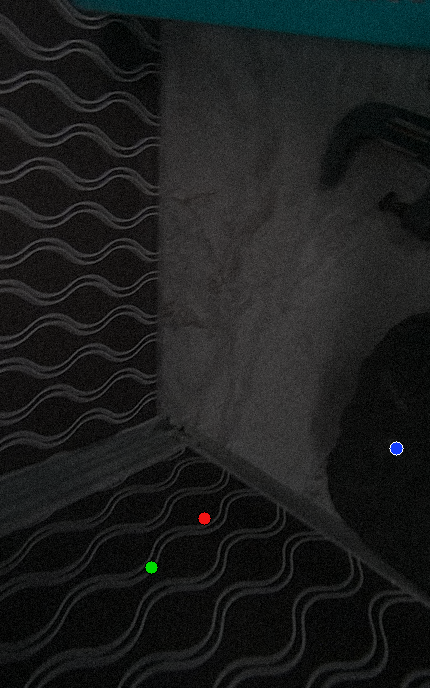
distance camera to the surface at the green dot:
15.4 in
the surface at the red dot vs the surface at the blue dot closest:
the surface at the blue dot
